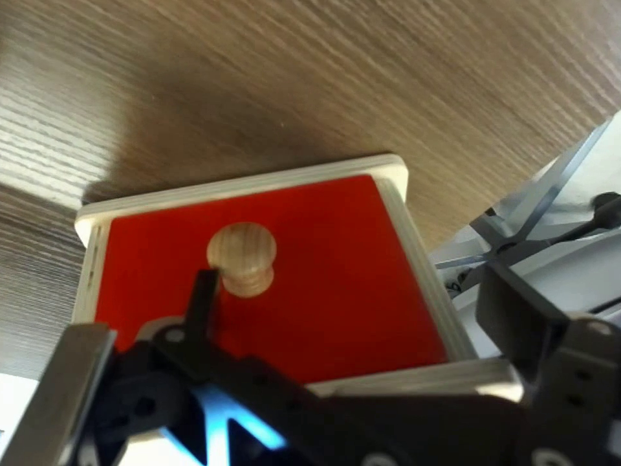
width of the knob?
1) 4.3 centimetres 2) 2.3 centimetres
2)
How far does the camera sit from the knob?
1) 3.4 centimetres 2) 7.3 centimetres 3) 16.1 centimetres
3)
